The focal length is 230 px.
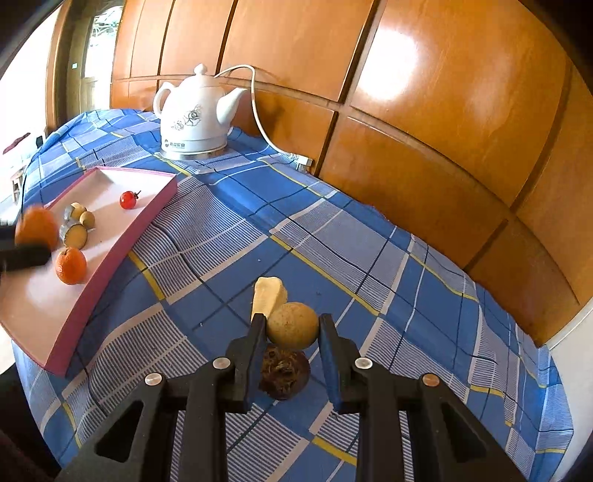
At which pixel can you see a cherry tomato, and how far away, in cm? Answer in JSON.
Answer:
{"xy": [127, 199], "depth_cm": 24.1}

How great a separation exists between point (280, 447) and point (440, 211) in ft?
1.43

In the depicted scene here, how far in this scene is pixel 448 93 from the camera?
0.24 metres

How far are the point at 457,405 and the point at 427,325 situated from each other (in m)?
0.24

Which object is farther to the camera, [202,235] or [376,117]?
[376,117]

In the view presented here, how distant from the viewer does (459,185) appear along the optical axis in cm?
31.3

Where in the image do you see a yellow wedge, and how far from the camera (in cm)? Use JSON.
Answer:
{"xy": [268, 297], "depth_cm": 19.5}

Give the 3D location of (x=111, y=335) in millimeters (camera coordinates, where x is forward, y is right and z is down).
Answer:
(135, -149, 63)

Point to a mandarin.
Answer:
(70, 265)

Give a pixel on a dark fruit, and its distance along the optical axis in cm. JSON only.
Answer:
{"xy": [283, 371], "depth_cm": 15.8}

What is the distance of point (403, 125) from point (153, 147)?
0.52 metres

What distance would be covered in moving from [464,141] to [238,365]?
0.44 metres

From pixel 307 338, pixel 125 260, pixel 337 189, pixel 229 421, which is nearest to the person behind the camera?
pixel 307 338

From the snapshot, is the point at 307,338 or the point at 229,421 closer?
the point at 307,338

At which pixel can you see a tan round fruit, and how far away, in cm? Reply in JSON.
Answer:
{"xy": [292, 325], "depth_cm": 10.5}

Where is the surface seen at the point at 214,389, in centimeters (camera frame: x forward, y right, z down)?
(6.4, -2.6, 4.3)

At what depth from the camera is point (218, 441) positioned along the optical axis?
4.5 cm

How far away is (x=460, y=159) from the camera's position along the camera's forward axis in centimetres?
28.9

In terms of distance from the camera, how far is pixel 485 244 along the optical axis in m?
0.33

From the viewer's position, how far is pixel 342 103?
362mm

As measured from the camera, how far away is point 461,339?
0.811 feet

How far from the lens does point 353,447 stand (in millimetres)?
138
